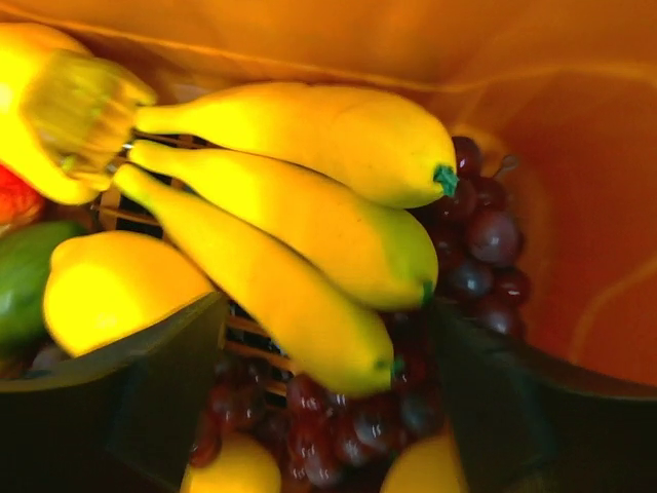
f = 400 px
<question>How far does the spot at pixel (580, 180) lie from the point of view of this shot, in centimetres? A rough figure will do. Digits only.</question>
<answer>15</answer>
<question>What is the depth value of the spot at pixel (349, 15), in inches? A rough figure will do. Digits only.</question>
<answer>5</answer>
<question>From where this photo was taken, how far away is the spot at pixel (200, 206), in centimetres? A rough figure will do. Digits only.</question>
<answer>17</answer>
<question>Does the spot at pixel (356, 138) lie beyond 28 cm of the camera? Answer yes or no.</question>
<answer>No.</answer>
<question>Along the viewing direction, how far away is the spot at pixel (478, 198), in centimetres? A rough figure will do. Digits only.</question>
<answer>15</answer>
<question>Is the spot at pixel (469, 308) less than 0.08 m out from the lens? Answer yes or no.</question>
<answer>No.</answer>
